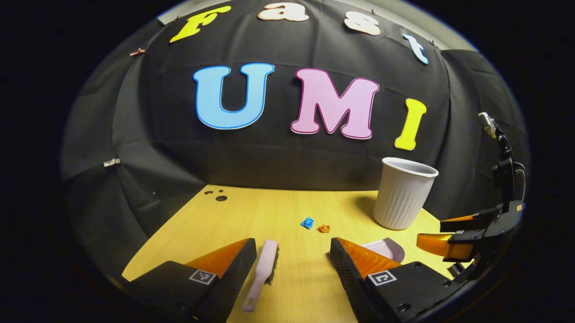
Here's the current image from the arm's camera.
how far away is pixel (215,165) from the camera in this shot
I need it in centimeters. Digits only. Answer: 70.3
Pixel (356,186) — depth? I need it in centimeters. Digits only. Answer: 74.7
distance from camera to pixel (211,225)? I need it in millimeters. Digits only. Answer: 461
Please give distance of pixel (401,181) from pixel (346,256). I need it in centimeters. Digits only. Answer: 42.4
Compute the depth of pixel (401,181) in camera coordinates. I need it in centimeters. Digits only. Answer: 39.5
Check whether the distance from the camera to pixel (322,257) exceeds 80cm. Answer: nope
